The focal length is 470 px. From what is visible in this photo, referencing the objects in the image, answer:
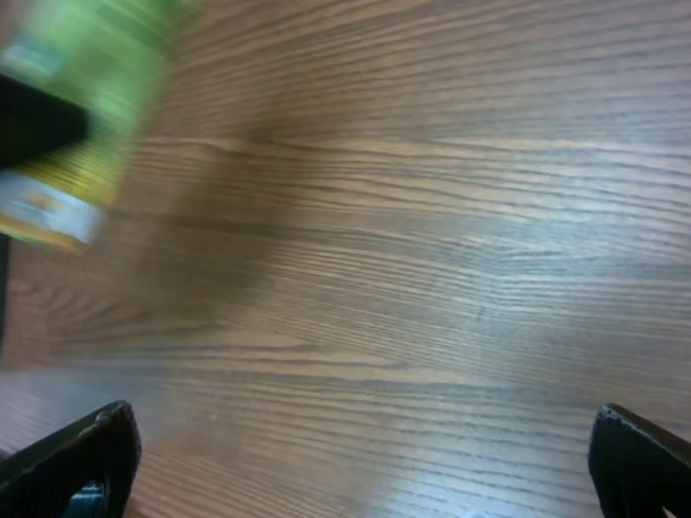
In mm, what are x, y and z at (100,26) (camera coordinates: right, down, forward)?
(-105, -100, 202)

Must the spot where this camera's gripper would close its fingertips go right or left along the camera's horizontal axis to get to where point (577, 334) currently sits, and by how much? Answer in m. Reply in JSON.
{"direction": "right", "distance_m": 0.143}

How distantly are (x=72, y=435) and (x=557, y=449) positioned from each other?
293 millimetres

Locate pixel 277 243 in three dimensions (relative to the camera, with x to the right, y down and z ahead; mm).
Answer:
(-56, -13, 390)

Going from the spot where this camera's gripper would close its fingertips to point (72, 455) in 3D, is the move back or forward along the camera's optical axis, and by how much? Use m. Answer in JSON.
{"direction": "back", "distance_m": 0.019}

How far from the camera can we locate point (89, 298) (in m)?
0.490

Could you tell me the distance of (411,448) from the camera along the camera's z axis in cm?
33.3

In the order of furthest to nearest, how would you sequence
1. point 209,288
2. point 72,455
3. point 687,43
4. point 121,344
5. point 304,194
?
point 121,344, point 209,288, point 304,194, point 687,43, point 72,455

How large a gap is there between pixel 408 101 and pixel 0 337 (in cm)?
53.5

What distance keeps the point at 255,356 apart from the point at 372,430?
0.383 ft

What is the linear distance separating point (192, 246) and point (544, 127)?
310 millimetres

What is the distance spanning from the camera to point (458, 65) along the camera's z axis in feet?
1.076

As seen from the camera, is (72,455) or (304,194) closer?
(72,455)

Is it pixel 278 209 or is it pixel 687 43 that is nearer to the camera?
pixel 687 43

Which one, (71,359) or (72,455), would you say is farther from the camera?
(71,359)

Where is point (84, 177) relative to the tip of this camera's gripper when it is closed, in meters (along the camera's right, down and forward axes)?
(-0.115, -0.069, 0.109)

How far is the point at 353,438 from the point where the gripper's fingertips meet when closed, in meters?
0.277

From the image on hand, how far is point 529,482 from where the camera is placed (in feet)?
0.974

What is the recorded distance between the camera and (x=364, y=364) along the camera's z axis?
0.351 meters

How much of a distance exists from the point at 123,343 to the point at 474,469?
34.8 centimetres

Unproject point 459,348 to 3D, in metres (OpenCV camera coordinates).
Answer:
(0.079, 0.062, 0.320)

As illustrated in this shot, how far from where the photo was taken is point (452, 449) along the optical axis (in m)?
0.320

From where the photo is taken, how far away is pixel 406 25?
0.347 metres

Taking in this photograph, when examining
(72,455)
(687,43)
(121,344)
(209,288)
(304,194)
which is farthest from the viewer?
(121,344)

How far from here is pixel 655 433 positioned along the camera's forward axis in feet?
0.246

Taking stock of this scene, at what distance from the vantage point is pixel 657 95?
0.273 metres
